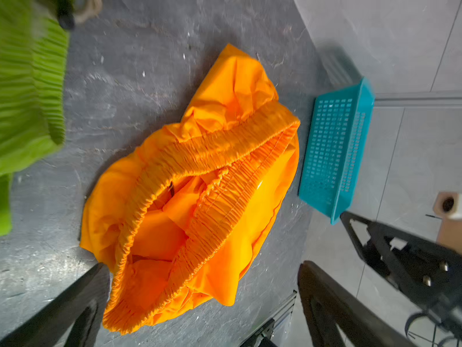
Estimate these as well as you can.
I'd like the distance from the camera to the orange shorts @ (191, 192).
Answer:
8.4 in
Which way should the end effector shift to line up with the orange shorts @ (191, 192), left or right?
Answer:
Left
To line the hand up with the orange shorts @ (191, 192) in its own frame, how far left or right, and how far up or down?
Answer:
Left 0.5 in / down 1.3 in
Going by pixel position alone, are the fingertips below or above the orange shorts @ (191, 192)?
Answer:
Below
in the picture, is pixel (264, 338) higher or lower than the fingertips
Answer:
Lower
